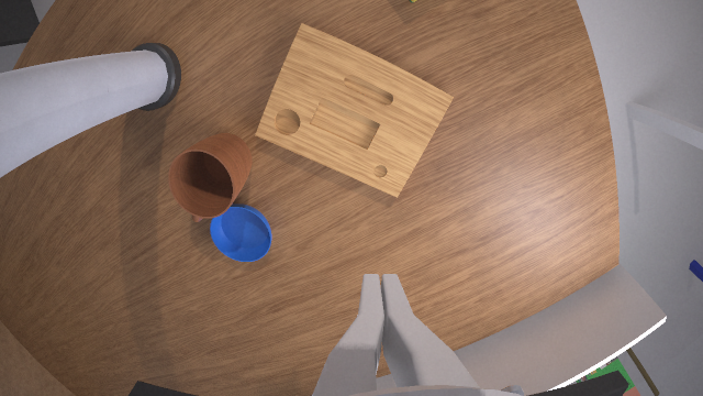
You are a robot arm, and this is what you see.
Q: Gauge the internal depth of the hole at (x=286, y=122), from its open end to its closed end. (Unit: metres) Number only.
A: 0.009
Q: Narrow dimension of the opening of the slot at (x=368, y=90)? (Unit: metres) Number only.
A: 0.015
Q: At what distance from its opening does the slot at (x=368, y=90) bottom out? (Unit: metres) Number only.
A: 0.006
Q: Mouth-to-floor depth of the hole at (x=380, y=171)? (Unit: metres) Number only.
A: 0.004
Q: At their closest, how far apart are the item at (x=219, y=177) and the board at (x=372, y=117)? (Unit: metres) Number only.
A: 0.021
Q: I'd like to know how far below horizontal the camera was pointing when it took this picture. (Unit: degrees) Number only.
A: 64
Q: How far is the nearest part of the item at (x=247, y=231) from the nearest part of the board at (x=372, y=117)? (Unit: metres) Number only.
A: 0.095
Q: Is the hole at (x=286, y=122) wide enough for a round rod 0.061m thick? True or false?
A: False.
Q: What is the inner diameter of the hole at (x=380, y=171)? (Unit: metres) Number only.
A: 0.016
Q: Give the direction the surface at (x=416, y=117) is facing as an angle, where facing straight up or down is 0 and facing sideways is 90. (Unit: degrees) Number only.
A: 0
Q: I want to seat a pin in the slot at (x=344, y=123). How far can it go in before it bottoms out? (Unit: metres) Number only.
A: 0.007
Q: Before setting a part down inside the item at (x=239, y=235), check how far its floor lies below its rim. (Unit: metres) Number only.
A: 0.022
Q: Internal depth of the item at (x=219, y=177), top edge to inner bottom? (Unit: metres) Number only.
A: 0.086
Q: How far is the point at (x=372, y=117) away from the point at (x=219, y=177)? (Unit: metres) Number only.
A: 0.220
